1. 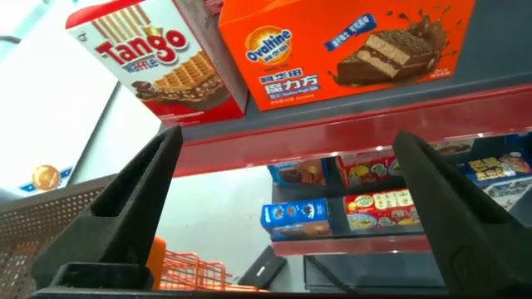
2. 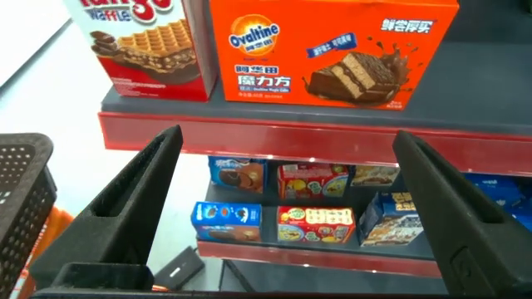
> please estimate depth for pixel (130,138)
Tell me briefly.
Relative to the camera, pixel (130,138) sits at a depth of 26.7cm.
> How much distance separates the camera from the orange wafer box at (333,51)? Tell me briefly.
Along the camera's viewing axis, the orange wafer box at (333,51) is 21.3cm out.
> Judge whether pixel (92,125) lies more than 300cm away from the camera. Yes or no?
No
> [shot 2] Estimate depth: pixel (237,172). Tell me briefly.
Along the camera's viewing axis, pixel (237,172) is 56.9cm out.
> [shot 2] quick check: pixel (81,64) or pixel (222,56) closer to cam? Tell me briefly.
The nearer to the camera, of pixel (81,64) and pixel (222,56), is pixel (222,56).
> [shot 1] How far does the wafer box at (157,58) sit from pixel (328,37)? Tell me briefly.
Between pixel (328,37) and the wafer box at (157,58), the distance is 13.4cm.
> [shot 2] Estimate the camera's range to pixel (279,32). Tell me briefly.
Pixel (279,32) has a depth from the camera of 20.3cm.
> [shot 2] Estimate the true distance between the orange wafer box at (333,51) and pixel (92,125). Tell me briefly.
The actual distance between the orange wafer box at (333,51) and pixel (92,125) is close to 145.7cm.
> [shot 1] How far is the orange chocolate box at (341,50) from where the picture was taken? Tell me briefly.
The depth of the orange chocolate box at (341,50) is 21.1cm.
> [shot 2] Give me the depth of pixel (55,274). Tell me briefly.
Pixel (55,274) sits 6.4cm from the camera.
